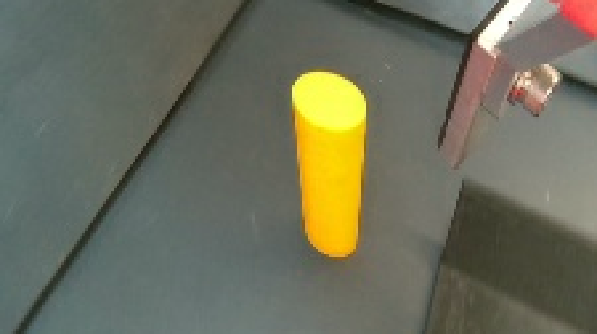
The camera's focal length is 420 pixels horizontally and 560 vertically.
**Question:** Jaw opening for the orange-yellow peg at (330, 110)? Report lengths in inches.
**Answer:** 1.2in.

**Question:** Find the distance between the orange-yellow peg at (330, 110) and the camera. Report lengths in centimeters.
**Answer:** 18.3cm.

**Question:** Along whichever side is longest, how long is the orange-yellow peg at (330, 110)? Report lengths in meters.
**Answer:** 0.098m.

